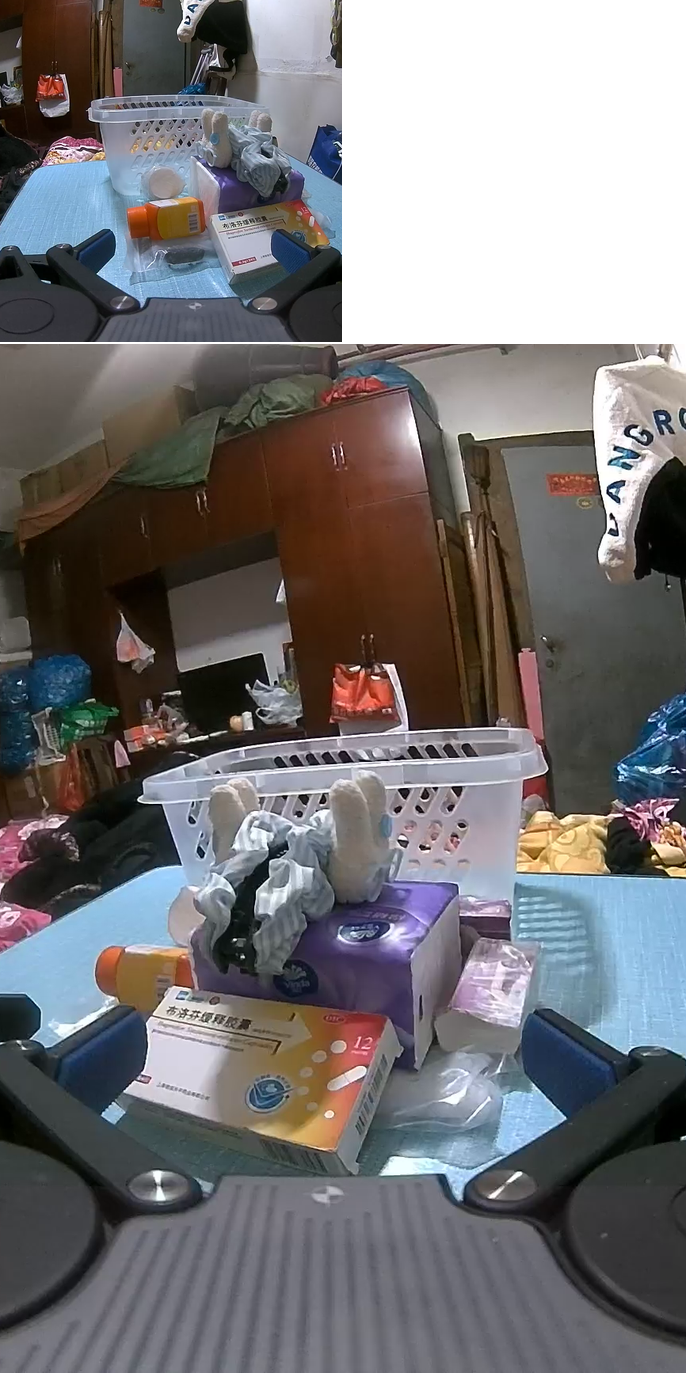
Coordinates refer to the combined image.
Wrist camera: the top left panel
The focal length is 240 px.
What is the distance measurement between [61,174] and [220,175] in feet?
1.050

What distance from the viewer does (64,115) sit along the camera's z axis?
2.297 metres

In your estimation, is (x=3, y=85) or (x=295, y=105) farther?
(x=3, y=85)

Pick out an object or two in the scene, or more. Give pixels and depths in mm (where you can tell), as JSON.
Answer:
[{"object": "medicine box", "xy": [260, 232], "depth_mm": 219}, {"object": "white plastic basket", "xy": [160, 128], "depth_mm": 321}, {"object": "purple tissue pack", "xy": [250, 189], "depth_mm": 241}, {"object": "orange bottle", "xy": [170, 219], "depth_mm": 239}, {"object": "clear bag", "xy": [173, 254]}, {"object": "blue table", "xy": [63, 193], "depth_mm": 362}]

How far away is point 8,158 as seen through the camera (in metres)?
1.098

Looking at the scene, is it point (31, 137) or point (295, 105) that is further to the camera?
point (31, 137)

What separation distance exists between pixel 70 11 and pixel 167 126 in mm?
2435

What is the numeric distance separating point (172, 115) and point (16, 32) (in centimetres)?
308.8

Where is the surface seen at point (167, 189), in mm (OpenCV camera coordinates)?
(-4, 21, 280)

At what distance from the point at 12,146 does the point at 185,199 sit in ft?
4.370

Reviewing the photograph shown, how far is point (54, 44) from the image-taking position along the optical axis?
78.28 inches

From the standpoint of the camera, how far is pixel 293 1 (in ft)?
2.831

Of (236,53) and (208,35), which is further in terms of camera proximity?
(236,53)

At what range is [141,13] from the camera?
231.4 cm

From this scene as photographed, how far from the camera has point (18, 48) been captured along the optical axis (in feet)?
6.561

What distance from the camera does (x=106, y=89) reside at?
8.432 ft

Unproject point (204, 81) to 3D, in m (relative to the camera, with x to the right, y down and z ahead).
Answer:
(0.264, -0.745, 1.903)

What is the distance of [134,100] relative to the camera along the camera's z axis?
0.457 metres
